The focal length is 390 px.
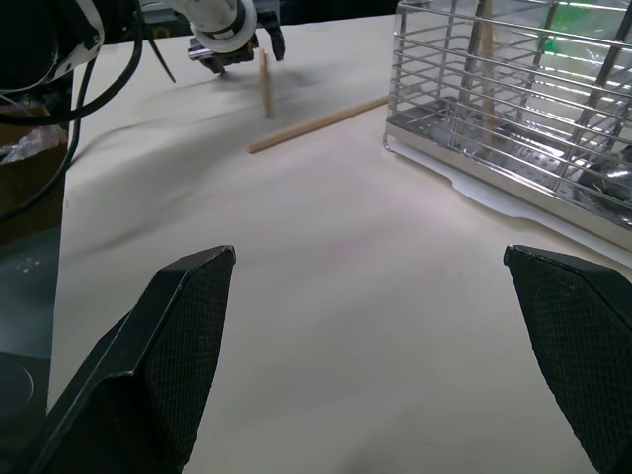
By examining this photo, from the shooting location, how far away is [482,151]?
0.827ft

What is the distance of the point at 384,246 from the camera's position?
0.24 meters

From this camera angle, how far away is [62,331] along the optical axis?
0.625 feet

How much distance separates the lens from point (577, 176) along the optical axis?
0.21 meters

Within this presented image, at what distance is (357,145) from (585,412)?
293 mm

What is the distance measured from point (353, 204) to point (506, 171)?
10.0 centimetres

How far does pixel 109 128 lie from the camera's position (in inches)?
14.64

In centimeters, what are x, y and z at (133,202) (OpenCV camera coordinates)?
(-12.7, -2.5, 27.6)

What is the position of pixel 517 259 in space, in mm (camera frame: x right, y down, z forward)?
(51, 5, 95)

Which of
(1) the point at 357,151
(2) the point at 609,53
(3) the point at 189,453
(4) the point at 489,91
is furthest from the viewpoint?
(1) the point at 357,151

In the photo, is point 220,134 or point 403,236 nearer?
point 403,236

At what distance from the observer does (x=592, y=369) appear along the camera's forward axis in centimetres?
6.9

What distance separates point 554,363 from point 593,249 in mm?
175

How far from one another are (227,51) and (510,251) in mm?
398

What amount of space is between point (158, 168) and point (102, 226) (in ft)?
0.26

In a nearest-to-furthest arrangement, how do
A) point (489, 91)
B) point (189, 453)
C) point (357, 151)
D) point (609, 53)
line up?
1. point (189, 453)
2. point (609, 53)
3. point (489, 91)
4. point (357, 151)

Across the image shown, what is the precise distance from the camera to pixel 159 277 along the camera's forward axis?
0.242 ft

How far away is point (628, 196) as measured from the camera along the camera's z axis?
0.20 meters

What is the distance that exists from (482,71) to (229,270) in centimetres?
21.6

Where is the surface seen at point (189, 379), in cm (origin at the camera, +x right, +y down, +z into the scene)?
(-2.2, 2.6, 7.0)

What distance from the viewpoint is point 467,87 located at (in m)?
0.24

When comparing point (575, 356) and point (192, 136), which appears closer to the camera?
point (575, 356)

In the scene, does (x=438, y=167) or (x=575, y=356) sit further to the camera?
(x=438, y=167)
